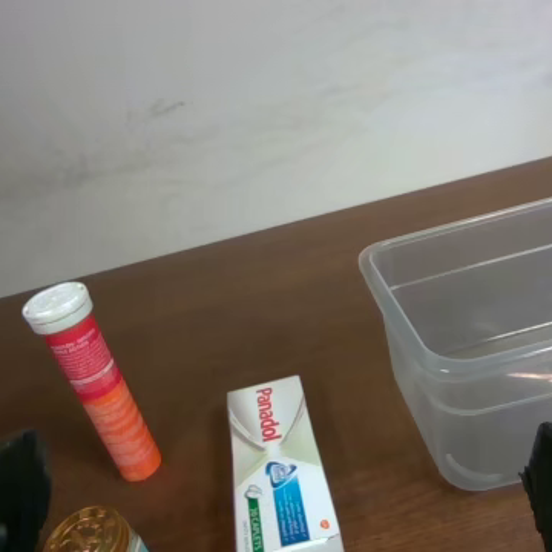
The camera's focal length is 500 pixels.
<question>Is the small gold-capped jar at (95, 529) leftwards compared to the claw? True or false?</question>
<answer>True.</answer>
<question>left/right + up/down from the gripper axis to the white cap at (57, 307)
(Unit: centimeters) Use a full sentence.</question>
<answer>The sideways and vertical offset from the gripper's axis to the white cap at (57, 307) is 11.9 centimeters left and 5.3 centimeters down.</answer>
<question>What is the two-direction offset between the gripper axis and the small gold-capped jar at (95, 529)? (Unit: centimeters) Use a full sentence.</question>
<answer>The sideways and vertical offset from the gripper's axis to the small gold-capped jar at (95, 529) is 9.1 centimeters left and 13.6 centimeters down.</answer>
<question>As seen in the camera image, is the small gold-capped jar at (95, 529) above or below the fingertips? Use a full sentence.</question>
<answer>The small gold-capped jar at (95, 529) appears below the fingertips in the camera image.</answer>
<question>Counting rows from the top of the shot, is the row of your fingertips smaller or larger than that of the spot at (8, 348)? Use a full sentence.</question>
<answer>The row number is larger for the fingertips.</answer>
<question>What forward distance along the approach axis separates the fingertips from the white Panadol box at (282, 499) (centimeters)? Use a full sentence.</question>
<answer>The forward offset of the white Panadol box at (282, 499) from the gripper's fingertips along the tool axis is 10.9 centimeters.</answer>
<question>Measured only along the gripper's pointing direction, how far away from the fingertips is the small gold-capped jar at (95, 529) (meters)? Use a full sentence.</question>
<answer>Along the gripper's pointing direction, the small gold-capped jar at (95, 529) lies ahead of the fingertips by 0.085 meters.</answer>
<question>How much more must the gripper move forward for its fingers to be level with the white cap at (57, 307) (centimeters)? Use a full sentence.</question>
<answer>The gripper's remaining advance to be level with the white cap at (57, 307) is 14.9 centimeters.</answer>
